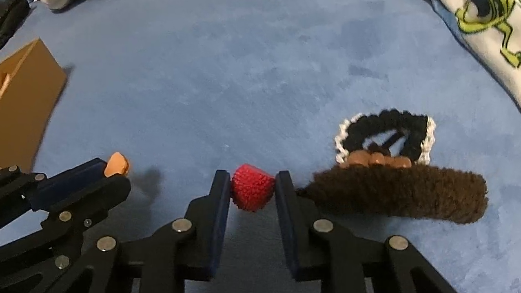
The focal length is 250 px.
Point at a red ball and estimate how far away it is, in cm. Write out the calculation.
Pixel: (252, 187)
Edges: (231, 179), (269, 199)
Span in pixels = sqrt((269 - 231)^2 + (199 - 179)^2) = 43 px
Physical span: about 2.1 cm
Distance from the camera = focal length * physical span / span in pixels = 250 * 2.1 / 43 = 12.2 cm
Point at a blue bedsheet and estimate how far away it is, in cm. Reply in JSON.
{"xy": [200, 76], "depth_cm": 23.9}
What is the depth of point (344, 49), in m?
0.23
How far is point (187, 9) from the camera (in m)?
0.34
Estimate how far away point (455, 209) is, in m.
0.11
